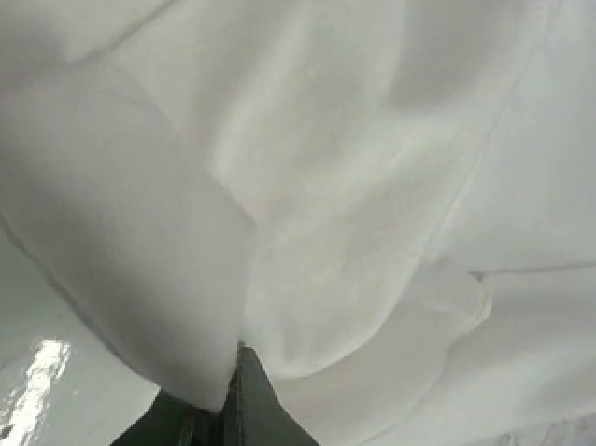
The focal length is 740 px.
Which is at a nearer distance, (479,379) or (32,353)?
(32,353)

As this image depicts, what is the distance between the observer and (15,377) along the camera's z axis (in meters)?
0.149

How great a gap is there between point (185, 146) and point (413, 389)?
0.140 m

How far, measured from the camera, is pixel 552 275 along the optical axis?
35.9cm

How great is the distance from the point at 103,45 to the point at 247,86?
1.61 inches

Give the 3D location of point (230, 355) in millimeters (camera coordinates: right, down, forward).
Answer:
(-12, 24, 132)

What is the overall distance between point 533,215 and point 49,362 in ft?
0.768

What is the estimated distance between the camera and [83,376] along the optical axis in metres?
0.163

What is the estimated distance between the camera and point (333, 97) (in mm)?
206

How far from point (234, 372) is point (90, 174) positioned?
2.01 inches

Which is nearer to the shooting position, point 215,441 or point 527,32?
point 215,441

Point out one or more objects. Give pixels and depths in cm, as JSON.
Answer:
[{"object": "white t-shirt", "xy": [365, 105], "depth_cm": 21.5}]

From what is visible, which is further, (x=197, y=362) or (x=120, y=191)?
(x=120, y=191)

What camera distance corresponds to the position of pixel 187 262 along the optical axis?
0.151 metres

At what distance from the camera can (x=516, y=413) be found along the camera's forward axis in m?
0.351

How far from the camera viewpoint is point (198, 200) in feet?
0.551

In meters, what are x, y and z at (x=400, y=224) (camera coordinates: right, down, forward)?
(0.032, 0.001, 0.237)

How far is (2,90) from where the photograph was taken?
0.136 m
